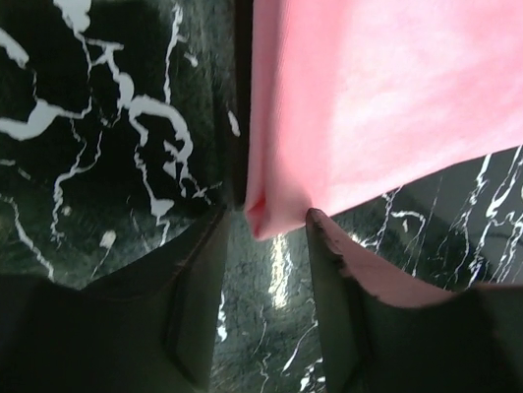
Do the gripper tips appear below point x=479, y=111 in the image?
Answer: Yes
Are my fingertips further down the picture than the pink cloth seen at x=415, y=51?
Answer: Yes
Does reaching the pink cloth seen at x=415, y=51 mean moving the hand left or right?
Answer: Right
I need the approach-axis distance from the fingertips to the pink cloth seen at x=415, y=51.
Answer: 4.9 cm
